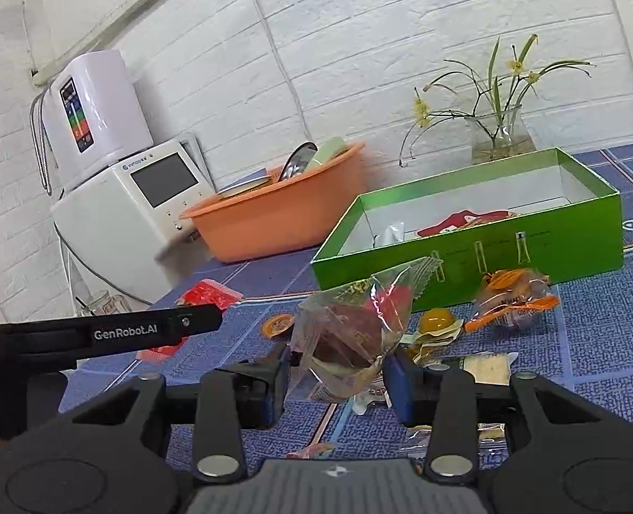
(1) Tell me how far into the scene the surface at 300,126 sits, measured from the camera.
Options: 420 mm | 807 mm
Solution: 807 mm
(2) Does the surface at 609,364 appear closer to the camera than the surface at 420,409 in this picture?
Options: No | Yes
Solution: No
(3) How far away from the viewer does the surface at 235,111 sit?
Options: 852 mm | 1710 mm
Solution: 852 mm
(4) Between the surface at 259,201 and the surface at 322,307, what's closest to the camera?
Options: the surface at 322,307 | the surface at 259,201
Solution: the surface at 322,307
